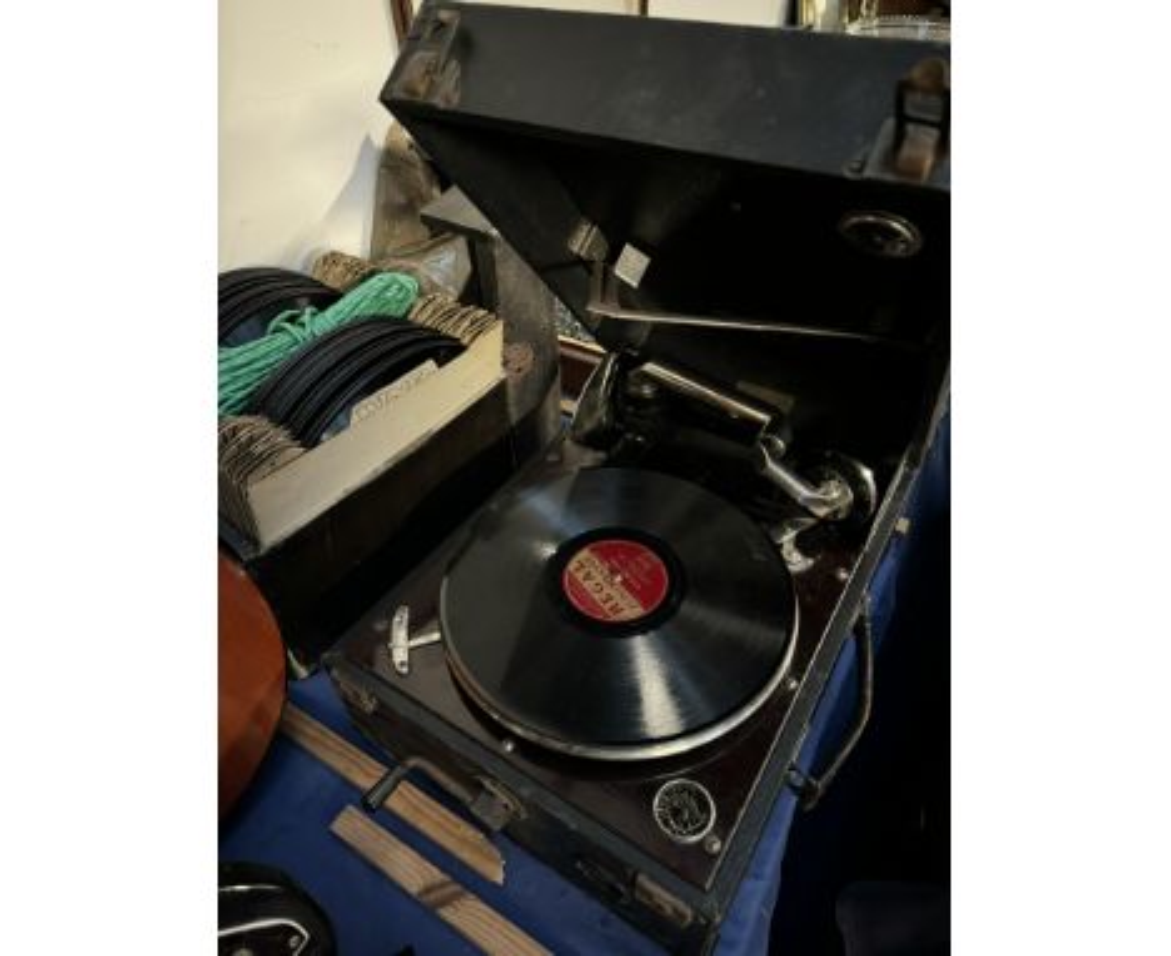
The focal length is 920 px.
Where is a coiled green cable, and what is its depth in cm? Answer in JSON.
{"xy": [306, 331], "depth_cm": 87.0}
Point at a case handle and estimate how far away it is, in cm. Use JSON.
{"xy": [859, 722], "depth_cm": 67.7}
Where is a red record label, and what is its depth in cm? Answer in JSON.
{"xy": [616, 581], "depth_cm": 67.5}
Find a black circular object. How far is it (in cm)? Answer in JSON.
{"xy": [616, 614], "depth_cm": 65.3}
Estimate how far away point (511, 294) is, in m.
0.982
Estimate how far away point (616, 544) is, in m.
0.703
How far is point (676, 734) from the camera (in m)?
0.586
